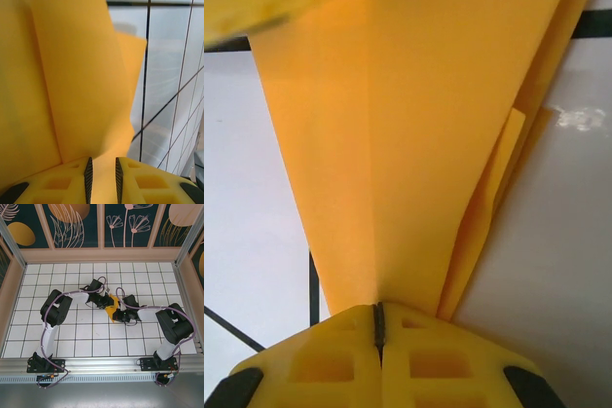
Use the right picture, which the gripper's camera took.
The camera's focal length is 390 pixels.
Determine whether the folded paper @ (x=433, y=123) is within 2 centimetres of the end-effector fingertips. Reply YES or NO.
NO
